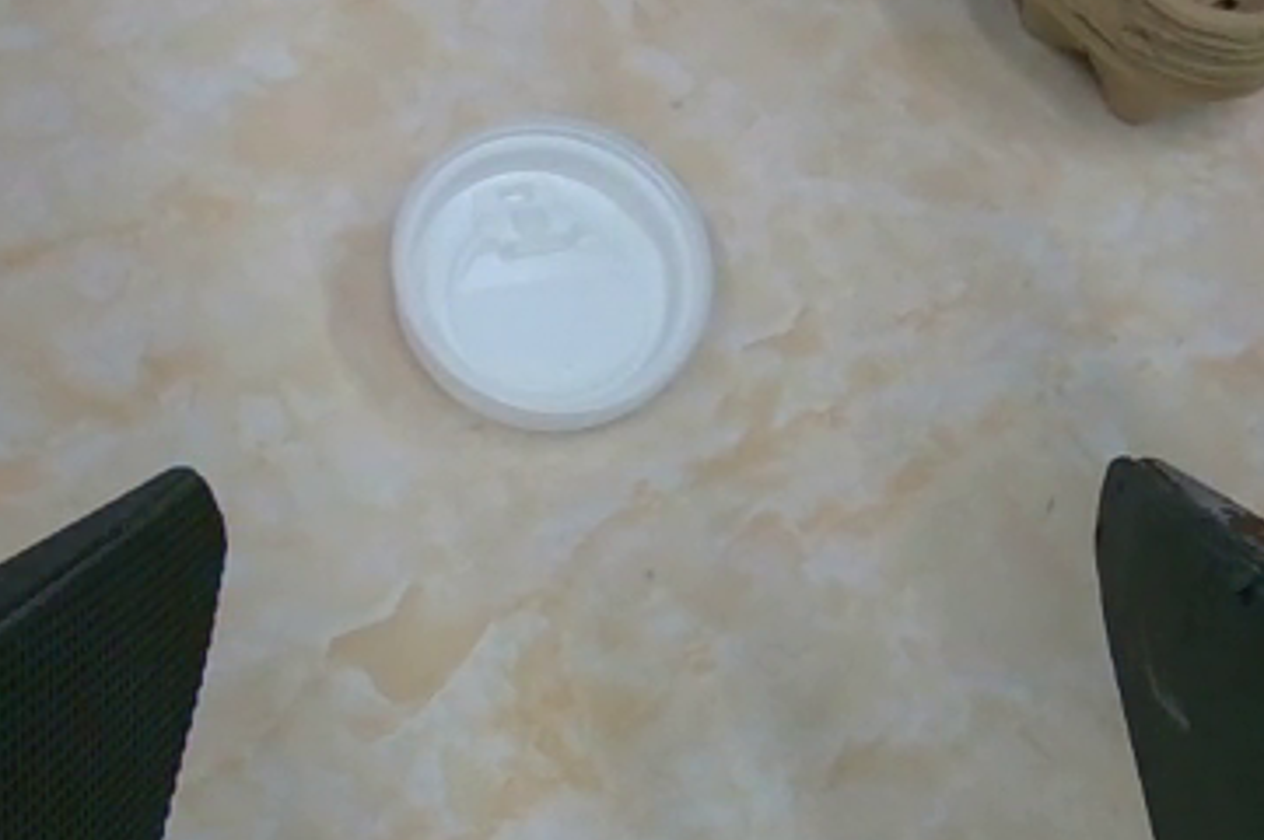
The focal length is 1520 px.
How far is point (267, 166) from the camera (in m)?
0.479
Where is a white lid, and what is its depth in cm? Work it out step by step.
Pixel: (554, 264)
Opposite edges: (397, 306), (709, 244)
Span in pixels = √((709 - 397)² + (306 - 244)²) = 318 px
Real span ≈ 9.4 cm
Depth = focal length · real span / span in pixels = 1520 · 9.4 / 318 = 44.9 cm
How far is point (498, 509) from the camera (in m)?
0.431
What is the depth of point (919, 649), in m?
0.425
